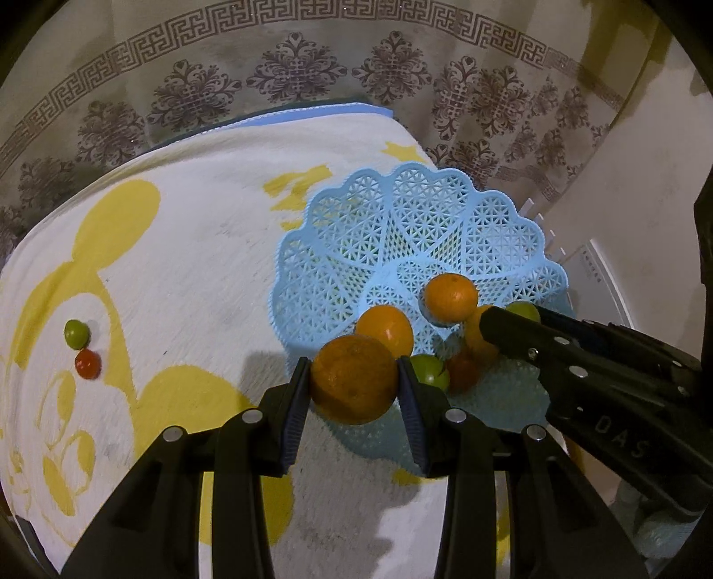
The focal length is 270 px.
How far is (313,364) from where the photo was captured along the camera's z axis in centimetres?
11.0

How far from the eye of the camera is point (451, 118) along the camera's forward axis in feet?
1.070

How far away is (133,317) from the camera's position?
187mm

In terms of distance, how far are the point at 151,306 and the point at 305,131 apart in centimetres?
24.3

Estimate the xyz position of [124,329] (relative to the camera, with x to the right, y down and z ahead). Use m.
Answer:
(-0.207, 0.032, 0.182)

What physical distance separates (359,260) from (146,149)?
0.408 metres

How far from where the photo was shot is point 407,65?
322 mm

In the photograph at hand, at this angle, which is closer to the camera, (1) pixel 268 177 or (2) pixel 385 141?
(1) pixel 268 177

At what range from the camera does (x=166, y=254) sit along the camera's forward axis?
0.212 metres

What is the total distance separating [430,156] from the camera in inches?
15.78

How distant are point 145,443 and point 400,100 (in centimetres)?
57.7

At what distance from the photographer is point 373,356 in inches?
4.24

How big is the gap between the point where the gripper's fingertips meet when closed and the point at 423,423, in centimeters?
5.8

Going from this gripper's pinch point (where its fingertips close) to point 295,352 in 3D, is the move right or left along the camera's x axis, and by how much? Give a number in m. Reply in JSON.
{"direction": "left", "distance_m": 0.031}

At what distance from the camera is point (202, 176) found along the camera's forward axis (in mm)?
250

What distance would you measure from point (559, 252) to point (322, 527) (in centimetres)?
89.7

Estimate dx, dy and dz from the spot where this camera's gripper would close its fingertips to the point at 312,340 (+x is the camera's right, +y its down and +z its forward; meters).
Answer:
(-0.024, -0.007, 0.028)

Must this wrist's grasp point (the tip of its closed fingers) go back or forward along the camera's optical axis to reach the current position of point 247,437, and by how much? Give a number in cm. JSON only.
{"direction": "back", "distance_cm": 6.3}

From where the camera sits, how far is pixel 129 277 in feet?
0.654

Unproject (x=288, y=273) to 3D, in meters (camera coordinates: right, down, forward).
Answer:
(-0.038, -0.012, 0.158)

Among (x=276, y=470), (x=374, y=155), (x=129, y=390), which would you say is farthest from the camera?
(x=374, y=155)

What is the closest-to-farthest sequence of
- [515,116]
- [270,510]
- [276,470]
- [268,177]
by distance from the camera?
[276,470], [270,510], [268,177], [515,116]

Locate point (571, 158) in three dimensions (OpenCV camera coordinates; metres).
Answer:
(0.618, -0.385, 0.524)

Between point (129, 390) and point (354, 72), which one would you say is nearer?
point (129, 390)

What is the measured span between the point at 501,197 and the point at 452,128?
0.231 meters

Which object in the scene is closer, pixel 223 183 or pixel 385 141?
pixel 223 183

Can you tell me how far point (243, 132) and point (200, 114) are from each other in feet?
0.448
